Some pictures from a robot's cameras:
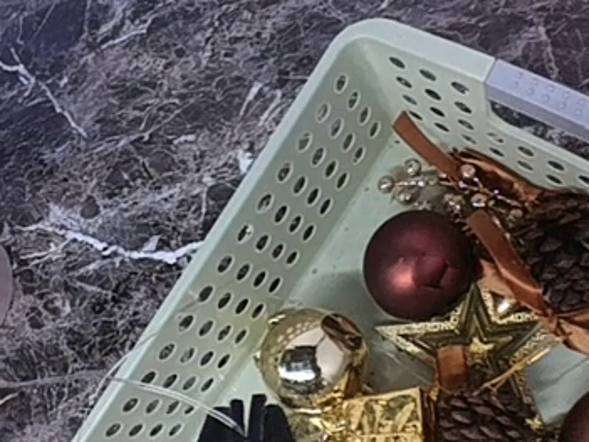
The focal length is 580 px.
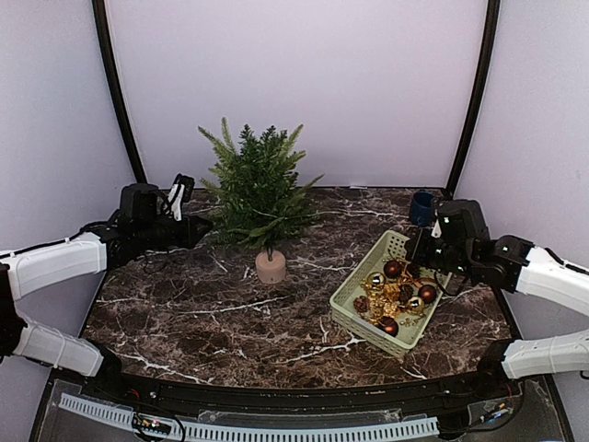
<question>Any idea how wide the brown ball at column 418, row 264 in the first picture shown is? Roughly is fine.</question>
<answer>0.05 meters</answer>
